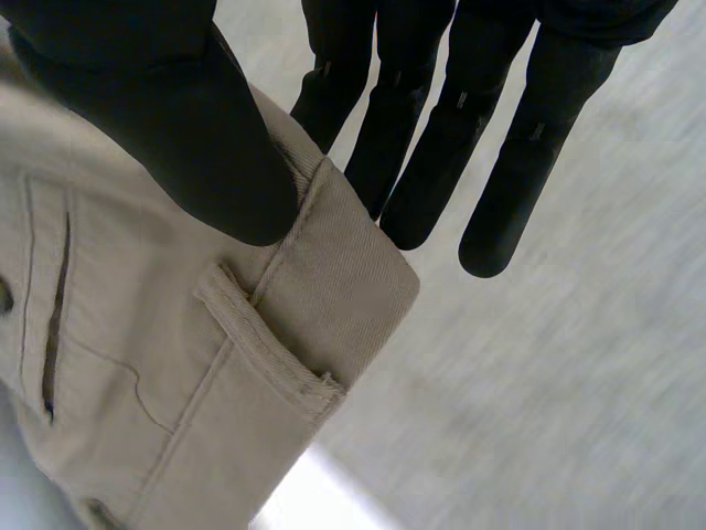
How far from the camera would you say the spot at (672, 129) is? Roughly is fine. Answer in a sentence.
From the lens, the spot at (672, 129) is about 20 in away.

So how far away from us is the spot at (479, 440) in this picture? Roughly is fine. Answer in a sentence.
From the viewpoint of this photo, the spot at (479, 440) is 21 in away.

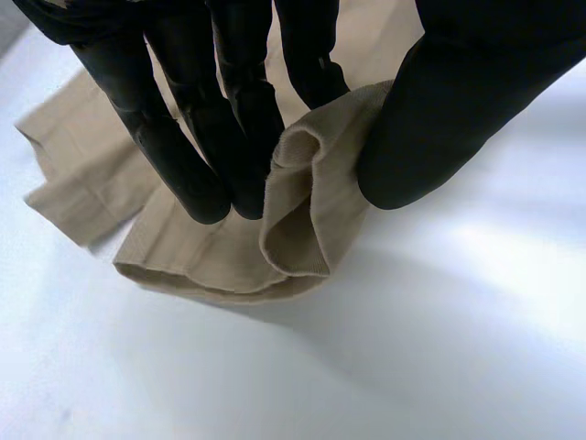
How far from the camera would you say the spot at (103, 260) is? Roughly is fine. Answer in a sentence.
From the lens, the spot at (103, 260) is about 11 in away.

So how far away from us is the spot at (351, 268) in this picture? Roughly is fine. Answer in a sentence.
From the viewpoint of this photo, the spot at (351, 268) is 8 in away.

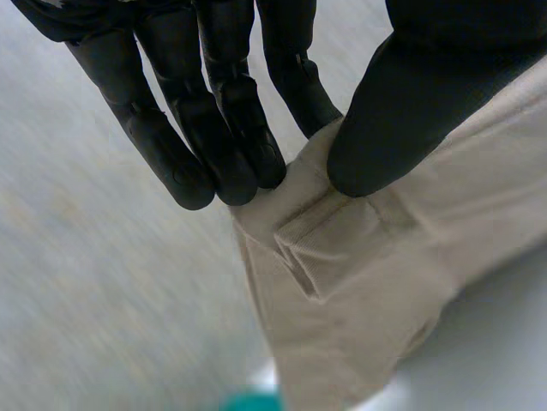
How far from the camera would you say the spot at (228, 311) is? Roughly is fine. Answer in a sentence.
From the lens, the spot at (228, 311) is about 23 in away.

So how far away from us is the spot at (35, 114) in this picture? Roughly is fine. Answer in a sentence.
From the viewpoint of this photo, the spot at (35, 114) is 21 in away.

